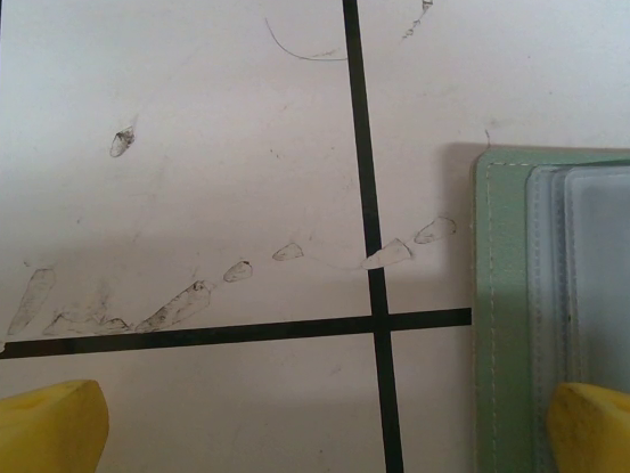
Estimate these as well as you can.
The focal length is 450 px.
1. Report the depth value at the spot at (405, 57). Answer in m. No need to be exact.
about 0.12 m
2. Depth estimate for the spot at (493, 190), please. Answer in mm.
about 109 mm
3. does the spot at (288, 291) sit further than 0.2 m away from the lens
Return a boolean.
false
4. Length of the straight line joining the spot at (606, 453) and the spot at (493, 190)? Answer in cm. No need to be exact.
about 6 cm
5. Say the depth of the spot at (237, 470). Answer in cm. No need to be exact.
about 10 cm
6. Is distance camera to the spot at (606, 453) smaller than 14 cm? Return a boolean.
true
